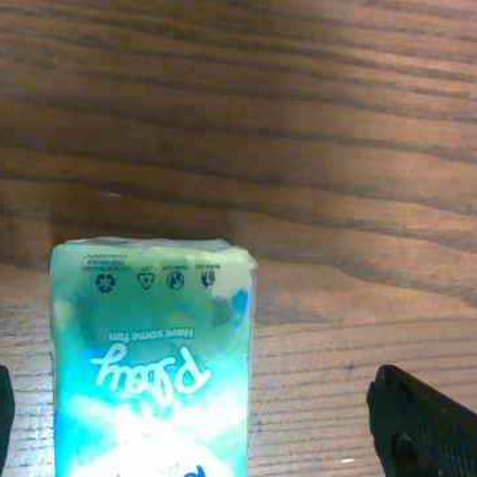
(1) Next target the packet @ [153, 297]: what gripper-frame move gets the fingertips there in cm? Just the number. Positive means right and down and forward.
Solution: -0.7, -1.4, 1.7
